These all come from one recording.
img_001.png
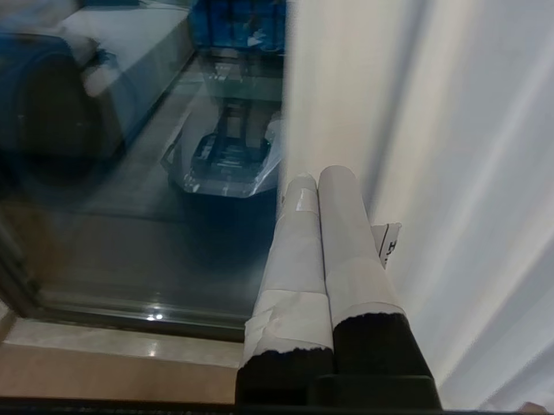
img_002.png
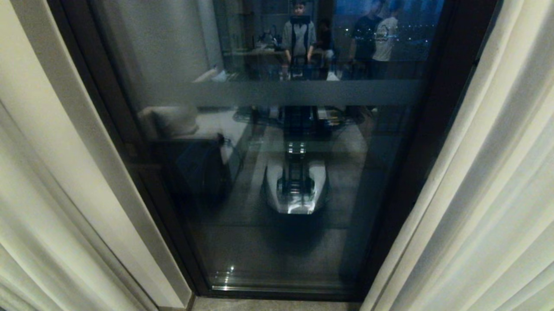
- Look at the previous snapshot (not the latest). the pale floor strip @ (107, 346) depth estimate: 1.26 m
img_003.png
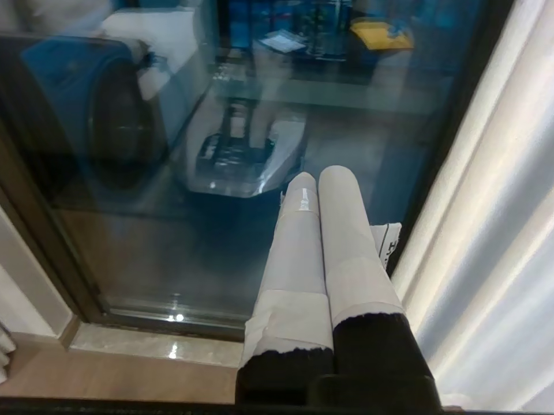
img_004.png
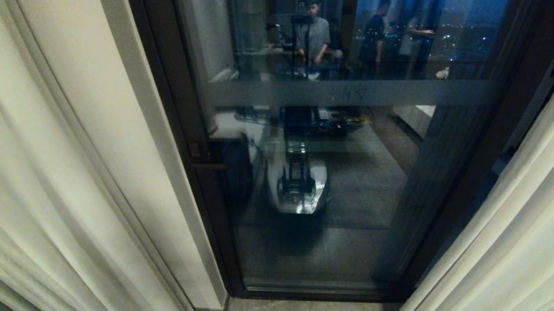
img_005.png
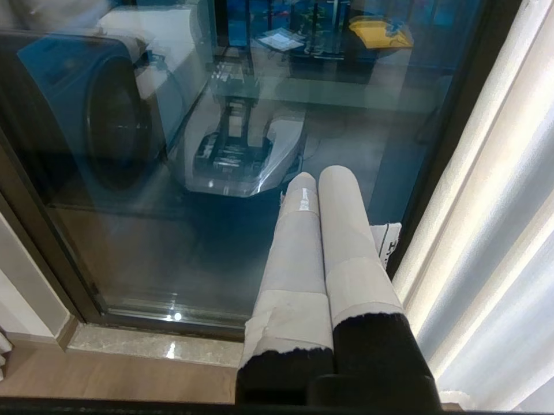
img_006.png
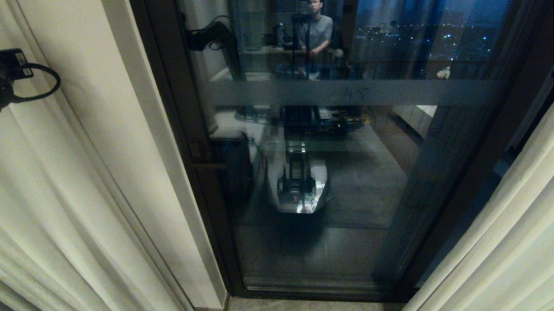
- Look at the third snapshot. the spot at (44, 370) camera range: 1.24 m
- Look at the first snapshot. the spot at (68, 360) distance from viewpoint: 1.24 m
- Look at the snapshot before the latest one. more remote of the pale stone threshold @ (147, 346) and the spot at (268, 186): the pale stone threshold @ (147, 346)
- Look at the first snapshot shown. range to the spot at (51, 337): 1.30 m
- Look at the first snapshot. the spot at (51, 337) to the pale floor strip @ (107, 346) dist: 0.22 m
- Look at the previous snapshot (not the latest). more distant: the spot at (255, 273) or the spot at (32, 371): the spot at (32, 371)
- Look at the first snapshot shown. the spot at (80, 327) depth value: 1.32 m
